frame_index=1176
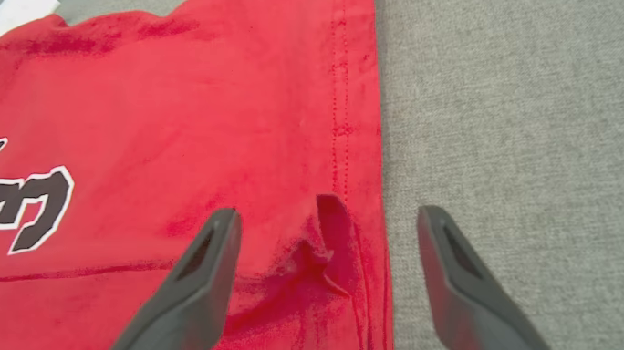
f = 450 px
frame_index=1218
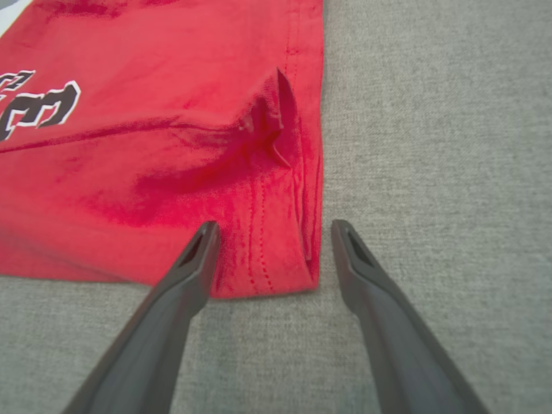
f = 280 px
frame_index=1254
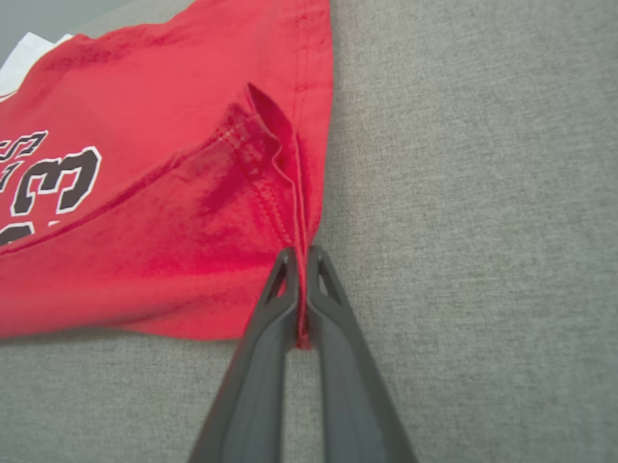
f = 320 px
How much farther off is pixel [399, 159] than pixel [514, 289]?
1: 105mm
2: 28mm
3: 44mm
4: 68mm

2

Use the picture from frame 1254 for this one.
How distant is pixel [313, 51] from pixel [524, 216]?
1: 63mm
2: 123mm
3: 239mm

2

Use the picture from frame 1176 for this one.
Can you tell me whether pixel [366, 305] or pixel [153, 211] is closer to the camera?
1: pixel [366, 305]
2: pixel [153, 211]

1

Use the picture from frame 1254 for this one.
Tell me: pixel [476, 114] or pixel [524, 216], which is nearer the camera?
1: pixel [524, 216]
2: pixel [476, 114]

1

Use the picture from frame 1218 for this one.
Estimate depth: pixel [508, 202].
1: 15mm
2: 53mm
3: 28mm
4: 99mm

4

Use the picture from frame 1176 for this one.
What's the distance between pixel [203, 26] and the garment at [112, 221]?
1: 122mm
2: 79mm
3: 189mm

1

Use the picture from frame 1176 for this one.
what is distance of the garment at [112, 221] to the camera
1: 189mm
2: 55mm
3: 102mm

1

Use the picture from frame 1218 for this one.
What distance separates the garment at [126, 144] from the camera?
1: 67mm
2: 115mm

2

